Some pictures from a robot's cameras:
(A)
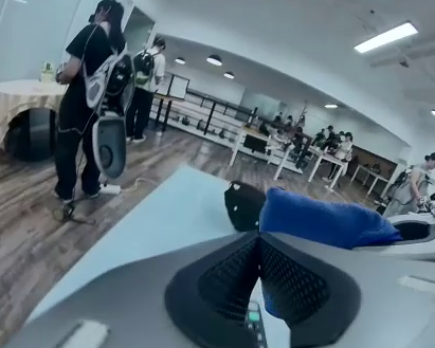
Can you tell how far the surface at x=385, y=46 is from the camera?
About 141cm from the camera.
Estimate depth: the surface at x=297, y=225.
Its depth is about 14cm.
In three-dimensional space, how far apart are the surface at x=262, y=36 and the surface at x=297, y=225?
My estimate is 405cm.
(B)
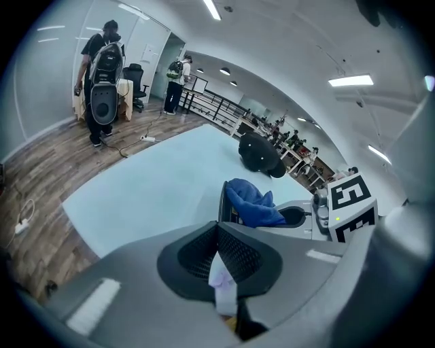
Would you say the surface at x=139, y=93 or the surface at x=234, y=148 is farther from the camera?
The surface at x=139, y=93 lies farther out.
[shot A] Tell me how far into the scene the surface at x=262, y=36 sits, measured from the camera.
266cm.
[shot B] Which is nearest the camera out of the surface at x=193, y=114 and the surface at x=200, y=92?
The nearer one is the surface at x=200, y=92.
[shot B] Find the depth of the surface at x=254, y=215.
The surface at x=254, y=215 sits about 18cm away.
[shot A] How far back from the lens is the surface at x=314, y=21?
Approximately 206cm.
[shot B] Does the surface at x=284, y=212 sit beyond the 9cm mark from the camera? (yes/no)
Yes.
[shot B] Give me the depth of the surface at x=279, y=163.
I'd say 42cm.
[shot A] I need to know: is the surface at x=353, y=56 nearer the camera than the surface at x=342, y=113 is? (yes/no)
Yes.
